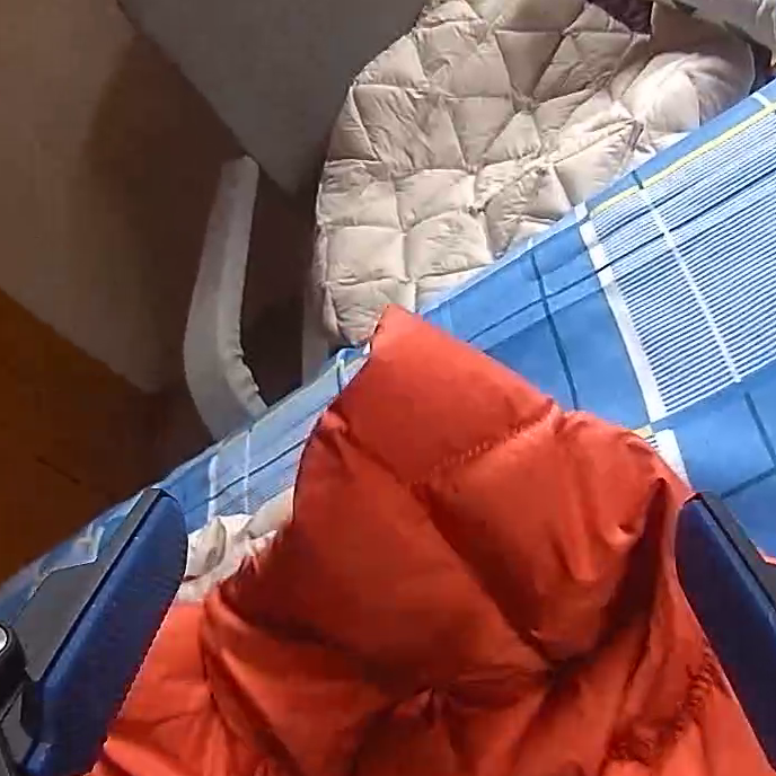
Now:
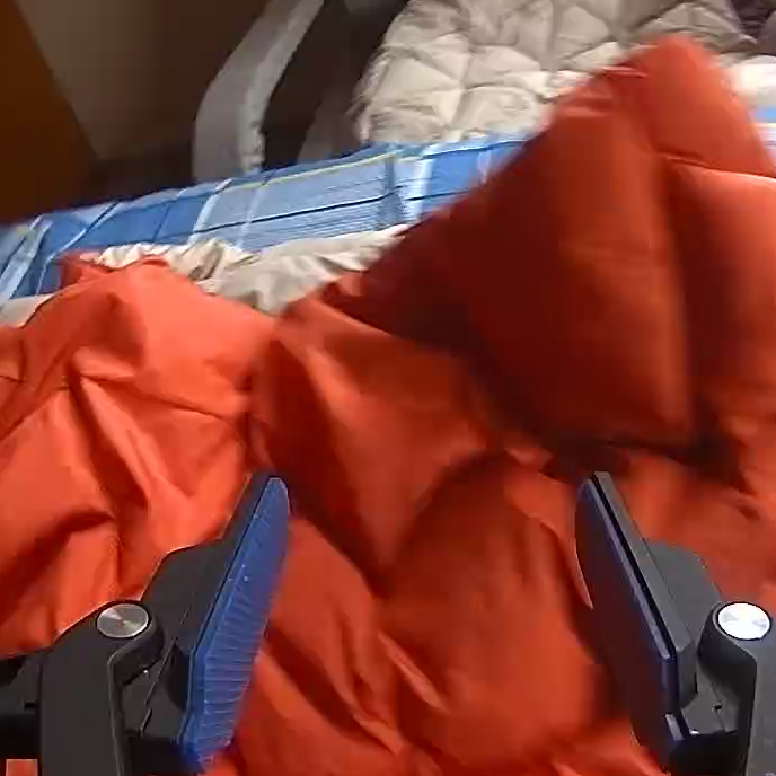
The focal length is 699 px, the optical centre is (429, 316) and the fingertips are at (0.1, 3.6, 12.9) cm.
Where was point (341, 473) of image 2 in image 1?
[283, 745]
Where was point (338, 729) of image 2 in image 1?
out of view
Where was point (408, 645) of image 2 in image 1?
out of view
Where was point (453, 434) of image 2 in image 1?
[357, 702]
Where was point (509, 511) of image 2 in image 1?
[406, 757]
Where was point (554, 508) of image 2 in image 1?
[443, 742]
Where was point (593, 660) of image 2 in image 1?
out of view
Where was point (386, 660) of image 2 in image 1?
out of view
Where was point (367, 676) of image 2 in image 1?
out of view
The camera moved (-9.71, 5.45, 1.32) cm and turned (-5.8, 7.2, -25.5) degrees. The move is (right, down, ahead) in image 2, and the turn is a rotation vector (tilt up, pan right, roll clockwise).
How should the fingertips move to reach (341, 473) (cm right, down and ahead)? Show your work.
In image 1: (283, 745)
Lens distortion: too large to triangulate
Depth ~ 17.9 cm
Right of the camera = (x - centre x) * depth / focal length = (341 - 429) * 17.9 / 699 = -2.3 cm
Down from the camera = (y - centre y) * depth / focal length = (473 - 316) * 17.9 / 699 = 4.0 cm
From the fingertips = (right, down, depth) - fingertips = (-2.3, 4.0, 17.9) - (0.1, 3.6, 12.9) = (-2.4, 0.4, 5.0) cm
If I closed now, would that point be between the fingertips? no
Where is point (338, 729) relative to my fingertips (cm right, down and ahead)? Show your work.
In image 1: out of view, so can't triangulate
Depth ~ 13.7 cm
Right of the camera ~ -2.0 cm
Down from the camera ~ 9.3 cm
From the fingertips = (right, down, depth) - fingertips = (-2.0, 9.3, 13.7) - (0.1, 3.6, 12.9) = (-2.1, 5.7, 0.8) cm
If I closed now, would that point be between the fingertips? no
